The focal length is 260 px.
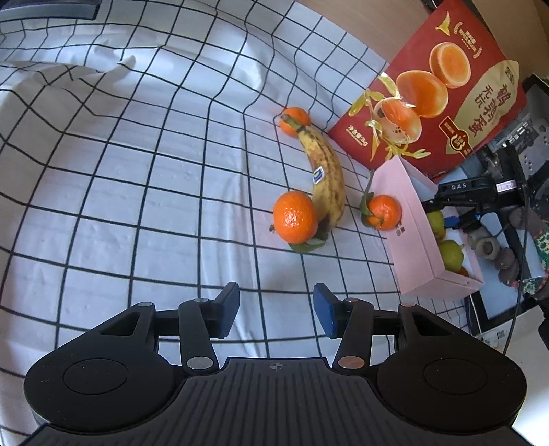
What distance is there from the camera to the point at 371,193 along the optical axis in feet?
1.02

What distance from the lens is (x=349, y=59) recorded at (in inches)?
13.28

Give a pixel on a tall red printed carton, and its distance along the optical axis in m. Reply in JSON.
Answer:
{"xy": [442, 85], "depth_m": 0.278}

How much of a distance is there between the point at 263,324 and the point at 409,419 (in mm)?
147

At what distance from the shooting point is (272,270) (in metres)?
0.21

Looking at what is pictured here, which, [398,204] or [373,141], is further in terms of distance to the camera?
[373,141]

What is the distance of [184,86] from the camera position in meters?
0.25

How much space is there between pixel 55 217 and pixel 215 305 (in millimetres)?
139

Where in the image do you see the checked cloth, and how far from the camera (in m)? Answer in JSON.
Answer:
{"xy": [120, 171], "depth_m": 0.178}

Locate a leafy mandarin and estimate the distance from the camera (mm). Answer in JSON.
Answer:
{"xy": [294, 216], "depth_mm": 204}

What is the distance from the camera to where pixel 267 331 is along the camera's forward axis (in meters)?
0.18

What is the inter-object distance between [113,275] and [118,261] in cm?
1.1

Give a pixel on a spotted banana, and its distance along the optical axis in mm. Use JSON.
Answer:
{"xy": [326, 175], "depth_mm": 273}

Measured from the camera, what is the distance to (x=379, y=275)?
27.8cm

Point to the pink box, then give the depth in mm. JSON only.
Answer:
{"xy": [415, 236], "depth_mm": 285}

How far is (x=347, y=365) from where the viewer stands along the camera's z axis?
60mm

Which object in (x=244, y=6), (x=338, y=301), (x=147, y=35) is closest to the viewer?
(x=338, y=301)

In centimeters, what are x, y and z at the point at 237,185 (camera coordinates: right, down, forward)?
(-3.5, -3.8, 23.7)

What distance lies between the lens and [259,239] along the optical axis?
218 millimetres

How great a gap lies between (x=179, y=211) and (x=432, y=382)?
0.19m

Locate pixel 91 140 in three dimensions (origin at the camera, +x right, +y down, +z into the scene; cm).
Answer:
(-16.2, -7.6, 17.5)

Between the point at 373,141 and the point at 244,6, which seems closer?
the point at 244,6
